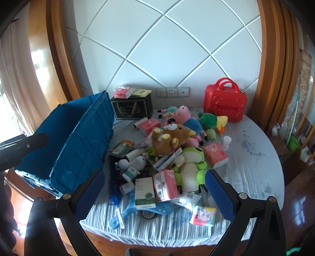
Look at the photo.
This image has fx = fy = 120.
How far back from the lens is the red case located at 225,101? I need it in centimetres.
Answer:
65.0 cm
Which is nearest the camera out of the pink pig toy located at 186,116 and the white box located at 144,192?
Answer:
the white box
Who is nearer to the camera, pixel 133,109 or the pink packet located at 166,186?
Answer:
the pink packet located at 166,186
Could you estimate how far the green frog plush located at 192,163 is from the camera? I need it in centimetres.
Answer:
48.1 cm
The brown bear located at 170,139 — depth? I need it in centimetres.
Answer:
45.9 cm
